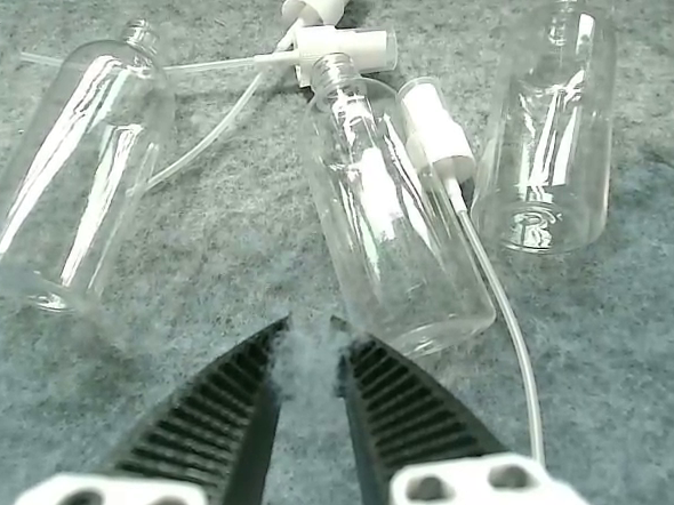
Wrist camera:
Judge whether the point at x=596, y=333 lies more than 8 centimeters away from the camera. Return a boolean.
True

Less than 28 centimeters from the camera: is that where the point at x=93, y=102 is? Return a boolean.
True

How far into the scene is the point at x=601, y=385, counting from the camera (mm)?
171 millimeters.

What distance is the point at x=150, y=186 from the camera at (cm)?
19.9 centimeters.

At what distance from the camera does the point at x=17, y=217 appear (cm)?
14.6 centimeters.

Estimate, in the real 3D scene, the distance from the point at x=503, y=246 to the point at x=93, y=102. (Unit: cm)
15.1 centimeters.

